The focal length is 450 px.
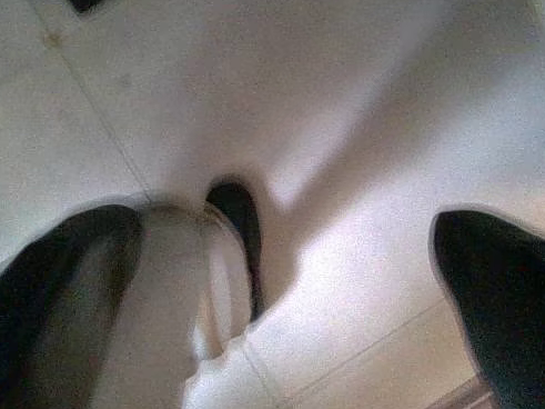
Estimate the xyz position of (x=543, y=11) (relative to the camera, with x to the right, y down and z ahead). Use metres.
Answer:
(0.376, -0.267, 0.619)

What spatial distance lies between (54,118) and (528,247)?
25.74 inches

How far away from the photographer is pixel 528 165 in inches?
25.11

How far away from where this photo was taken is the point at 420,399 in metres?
0.681

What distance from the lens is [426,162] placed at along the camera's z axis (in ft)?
2.096

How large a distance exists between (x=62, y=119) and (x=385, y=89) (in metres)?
0.455

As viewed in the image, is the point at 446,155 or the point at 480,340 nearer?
the point at 480,340

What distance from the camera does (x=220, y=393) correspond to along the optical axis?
66.7 cm

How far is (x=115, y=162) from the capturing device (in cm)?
62.1

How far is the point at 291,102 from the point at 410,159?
18.5 cm

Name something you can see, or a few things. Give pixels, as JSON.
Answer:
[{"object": "tiled floor", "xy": [369, 49]}]

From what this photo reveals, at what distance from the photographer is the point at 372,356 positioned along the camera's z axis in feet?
2.206

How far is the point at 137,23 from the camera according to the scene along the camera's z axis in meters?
0.606

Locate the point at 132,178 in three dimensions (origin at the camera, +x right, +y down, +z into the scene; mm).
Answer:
(-196, -37, 623)

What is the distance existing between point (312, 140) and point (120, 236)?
55.3 centimetres

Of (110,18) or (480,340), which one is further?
(110,18)

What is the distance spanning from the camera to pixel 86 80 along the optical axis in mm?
611
